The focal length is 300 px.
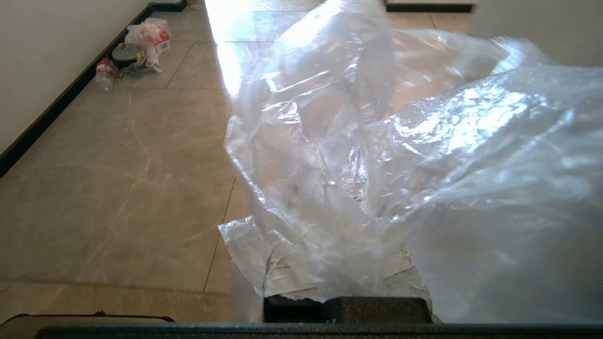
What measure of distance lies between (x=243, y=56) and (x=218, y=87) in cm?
26.3

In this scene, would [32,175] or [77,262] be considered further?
[32,175]

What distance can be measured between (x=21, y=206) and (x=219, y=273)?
660 mm

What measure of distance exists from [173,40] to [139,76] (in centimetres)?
33.2

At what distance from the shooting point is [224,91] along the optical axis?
1244mm

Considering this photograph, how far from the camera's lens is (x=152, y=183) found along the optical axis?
0.929 m

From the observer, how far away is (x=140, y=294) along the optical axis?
2.322ft

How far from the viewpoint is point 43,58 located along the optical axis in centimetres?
111.1

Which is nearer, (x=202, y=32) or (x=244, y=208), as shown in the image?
(x=244, y=208)

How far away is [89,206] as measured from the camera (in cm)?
88.3

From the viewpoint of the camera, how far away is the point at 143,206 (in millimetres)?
876

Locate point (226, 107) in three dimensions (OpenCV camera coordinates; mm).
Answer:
(-292, -240, 1169)

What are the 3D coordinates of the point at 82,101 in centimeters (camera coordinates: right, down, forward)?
(-89.9, -27.7, 123.3)

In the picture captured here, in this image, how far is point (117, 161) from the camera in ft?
3.281

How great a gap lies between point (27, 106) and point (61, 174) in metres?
0.312

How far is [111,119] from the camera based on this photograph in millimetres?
1148

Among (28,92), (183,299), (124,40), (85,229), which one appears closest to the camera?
(183,299)
